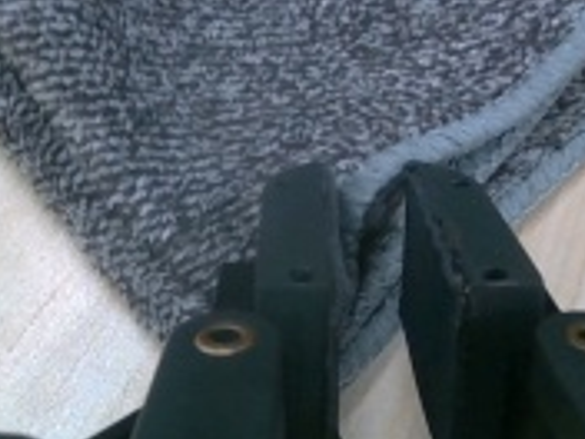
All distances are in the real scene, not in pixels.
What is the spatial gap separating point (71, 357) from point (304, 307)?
5.6 cm

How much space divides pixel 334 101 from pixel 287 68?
0.41 inches

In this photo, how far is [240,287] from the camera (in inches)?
3.35

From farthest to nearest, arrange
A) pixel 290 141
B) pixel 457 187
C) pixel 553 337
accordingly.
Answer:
pixel 290 141 → pixel 457 187 → pixel 553 337

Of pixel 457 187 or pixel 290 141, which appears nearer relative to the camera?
pixel 457 187

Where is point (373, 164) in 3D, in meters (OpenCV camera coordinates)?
(0.012, -0.008, 0.110)

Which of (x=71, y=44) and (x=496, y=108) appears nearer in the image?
(x=71, y=44)

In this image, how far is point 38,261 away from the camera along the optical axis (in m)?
0.120

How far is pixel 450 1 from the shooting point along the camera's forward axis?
138 millimetres

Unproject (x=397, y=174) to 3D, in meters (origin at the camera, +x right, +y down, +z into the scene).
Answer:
(0.016, -0.007, 0.109)

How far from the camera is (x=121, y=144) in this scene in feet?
0.329

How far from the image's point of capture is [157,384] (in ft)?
0.212

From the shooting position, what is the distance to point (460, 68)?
12.9cm

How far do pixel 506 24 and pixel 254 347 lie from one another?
0.313 feet

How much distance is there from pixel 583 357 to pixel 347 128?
60 millimetres

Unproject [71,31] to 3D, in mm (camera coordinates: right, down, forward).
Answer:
(-31, -27, 101)

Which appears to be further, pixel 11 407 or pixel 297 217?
pixel 11 407

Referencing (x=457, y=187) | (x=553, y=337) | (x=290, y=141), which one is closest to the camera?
(x=553, y=337)

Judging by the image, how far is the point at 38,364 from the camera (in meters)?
0.114

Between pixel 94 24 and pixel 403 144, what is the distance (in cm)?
5.1

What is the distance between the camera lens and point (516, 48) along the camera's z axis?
134 millimetres

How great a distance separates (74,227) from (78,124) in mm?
17

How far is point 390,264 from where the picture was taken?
4.05 inches
